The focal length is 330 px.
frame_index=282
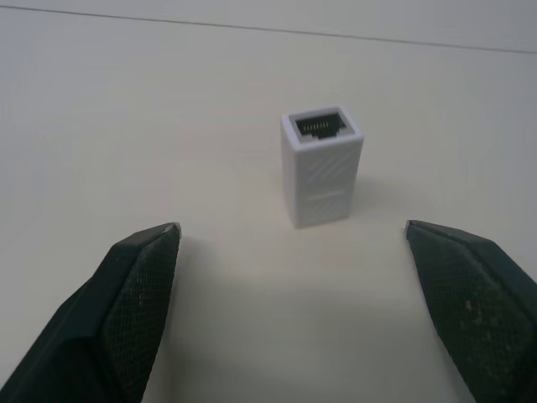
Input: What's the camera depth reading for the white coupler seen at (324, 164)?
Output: About 0.100 m
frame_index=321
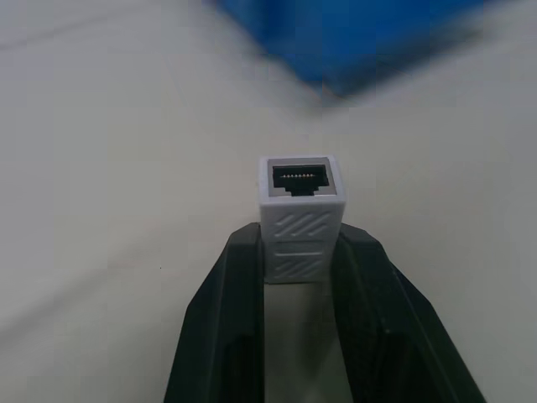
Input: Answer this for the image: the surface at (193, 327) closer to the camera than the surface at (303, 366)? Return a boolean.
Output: True
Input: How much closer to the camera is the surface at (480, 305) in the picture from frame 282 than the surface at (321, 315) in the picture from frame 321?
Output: 0.031 m
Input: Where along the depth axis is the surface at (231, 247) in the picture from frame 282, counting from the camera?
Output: About 0.116 m
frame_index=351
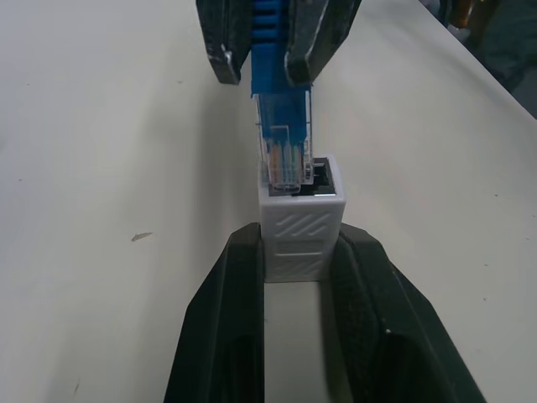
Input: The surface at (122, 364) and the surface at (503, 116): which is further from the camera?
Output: The surface at (503, 116)
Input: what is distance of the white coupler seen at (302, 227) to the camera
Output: About 0.080 m
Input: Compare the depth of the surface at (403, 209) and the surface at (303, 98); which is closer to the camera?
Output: The surface at (303, 98)
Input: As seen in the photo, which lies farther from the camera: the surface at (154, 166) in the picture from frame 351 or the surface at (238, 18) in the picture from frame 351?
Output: The surface at (154, 166) in the picture from frame 351
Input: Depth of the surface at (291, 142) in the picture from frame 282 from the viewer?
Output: About 0.096 m
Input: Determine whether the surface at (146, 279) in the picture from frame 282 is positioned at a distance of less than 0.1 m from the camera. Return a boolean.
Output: True
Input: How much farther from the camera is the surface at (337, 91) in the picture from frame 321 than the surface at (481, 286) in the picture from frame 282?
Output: 0.109 m
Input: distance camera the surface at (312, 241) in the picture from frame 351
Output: About 0.084 m
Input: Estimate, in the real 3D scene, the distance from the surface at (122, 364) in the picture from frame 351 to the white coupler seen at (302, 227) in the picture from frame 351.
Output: About 0.062 m
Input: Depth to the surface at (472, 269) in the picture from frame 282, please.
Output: About 0.068 m
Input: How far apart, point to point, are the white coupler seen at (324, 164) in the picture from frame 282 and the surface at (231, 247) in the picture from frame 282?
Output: About 0.044 m
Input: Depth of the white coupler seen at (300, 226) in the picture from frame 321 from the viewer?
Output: About 0.082 m
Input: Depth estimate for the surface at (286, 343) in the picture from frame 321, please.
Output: About 0.093 m
